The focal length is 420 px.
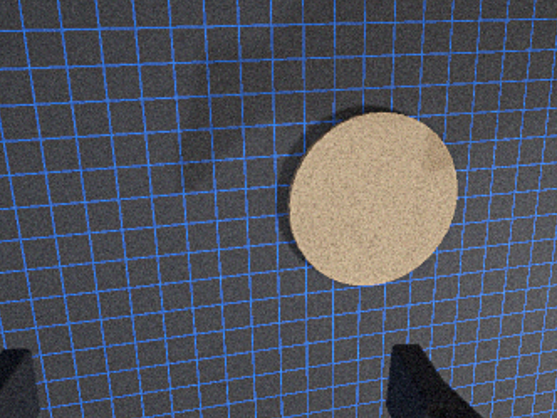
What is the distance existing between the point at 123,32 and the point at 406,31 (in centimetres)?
12.4

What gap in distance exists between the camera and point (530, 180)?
229mm

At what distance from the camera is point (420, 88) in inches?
7.85

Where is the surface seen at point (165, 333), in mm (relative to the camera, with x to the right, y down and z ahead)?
(-55, 59, 202)

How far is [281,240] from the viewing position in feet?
0.67

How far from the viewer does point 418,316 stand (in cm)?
23.6

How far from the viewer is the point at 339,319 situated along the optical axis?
22.4cm

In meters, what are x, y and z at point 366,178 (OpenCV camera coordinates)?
(0.040, -0.014, 0.201)

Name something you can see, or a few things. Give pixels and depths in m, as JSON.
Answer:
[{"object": "coaster", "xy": [371, 198], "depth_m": 0.205}]

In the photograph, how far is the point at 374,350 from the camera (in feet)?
0.77

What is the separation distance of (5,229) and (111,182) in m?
0.05

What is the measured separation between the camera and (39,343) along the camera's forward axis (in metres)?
0.19

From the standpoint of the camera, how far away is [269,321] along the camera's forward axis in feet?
0.70
